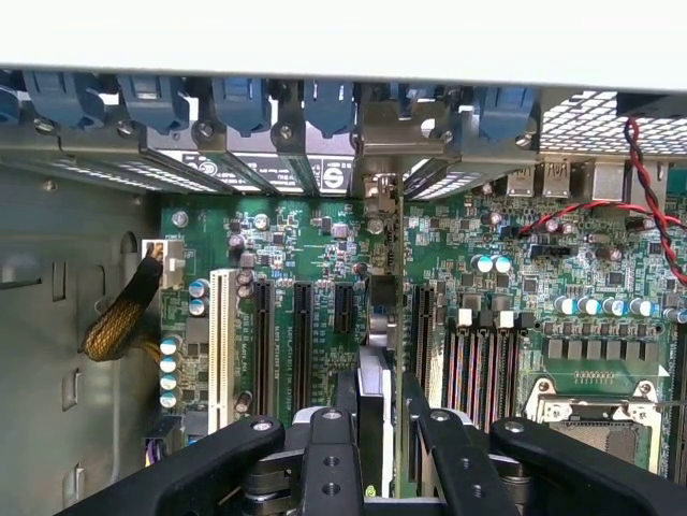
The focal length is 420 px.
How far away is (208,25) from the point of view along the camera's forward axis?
6.5cm

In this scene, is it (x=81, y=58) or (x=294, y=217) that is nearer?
(x=81, y=58)

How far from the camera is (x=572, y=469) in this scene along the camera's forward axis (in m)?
0.086

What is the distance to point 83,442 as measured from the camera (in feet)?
0.550

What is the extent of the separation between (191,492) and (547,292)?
0.198 m

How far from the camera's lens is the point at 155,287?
0.164m

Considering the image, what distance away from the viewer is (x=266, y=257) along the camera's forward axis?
0.217 metres

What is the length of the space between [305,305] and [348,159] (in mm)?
107

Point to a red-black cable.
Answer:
(644,183)

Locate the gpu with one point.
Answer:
(378, 324)

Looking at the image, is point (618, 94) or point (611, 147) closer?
point (618, 94)

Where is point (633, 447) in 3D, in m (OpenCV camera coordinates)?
(0.156, 0.099, 0.224)

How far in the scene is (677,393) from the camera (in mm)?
223

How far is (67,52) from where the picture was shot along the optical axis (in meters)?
0.065

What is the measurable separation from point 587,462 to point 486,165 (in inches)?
2.90

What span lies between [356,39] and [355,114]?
0.041 m

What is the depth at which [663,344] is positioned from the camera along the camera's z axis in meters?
0.223

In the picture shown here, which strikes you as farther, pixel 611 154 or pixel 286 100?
pixel 611 154

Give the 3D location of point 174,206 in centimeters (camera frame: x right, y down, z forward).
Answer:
(-8.6, -2.9, 21.5)
